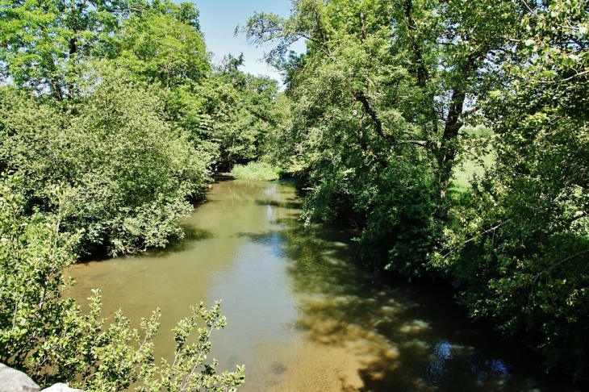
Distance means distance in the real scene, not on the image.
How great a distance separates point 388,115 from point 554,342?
760 centimetres

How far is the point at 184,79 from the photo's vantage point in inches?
998

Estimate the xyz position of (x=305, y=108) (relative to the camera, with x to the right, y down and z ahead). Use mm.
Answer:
(409, -3288, 12898)

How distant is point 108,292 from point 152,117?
8.26 meters

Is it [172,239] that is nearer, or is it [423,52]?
[423,52]

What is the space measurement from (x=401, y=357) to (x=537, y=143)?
6.00 metres

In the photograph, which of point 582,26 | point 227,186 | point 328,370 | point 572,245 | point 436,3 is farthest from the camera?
point 227,186

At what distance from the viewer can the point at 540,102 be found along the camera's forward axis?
486 centimetres

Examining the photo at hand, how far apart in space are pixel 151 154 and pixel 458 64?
41.0ft

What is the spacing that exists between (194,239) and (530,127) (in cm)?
1583

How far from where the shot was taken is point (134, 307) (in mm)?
10867

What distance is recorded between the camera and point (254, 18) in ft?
51.3

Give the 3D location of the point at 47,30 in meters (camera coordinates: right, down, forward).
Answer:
(-11.62, -7.79, 16.14)

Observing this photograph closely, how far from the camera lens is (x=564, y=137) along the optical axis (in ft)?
16.3

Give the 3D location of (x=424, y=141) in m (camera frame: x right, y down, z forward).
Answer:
(4.88, -2.04, 12.87)

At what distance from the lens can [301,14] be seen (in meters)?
15.9

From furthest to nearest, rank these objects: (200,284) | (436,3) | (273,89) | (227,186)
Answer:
(273,89), (227,186), (200,284), (436,3)

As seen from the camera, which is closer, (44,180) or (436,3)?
(436,3)

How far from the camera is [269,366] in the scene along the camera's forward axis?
332 inches

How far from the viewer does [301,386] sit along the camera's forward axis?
770 cm

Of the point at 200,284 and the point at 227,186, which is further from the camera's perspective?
the point at 227,186

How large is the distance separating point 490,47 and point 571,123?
4.33 m

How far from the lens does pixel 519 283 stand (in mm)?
5250
